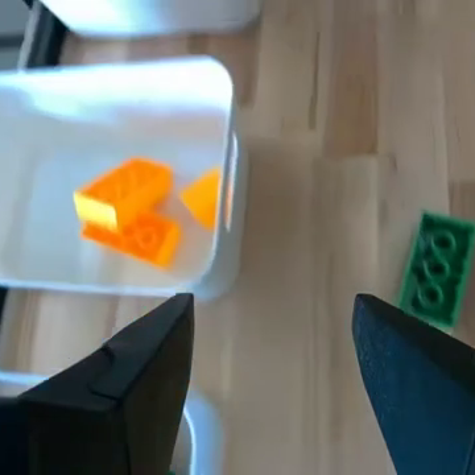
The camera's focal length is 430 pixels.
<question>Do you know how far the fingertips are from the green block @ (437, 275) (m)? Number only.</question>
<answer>0.174</answer>
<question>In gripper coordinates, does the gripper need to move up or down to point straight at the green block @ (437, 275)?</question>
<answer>down</answer>
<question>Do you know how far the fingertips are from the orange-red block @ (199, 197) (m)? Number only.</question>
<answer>0.179</answer>
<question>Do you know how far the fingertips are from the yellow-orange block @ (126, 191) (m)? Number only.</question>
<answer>0.196</answer>
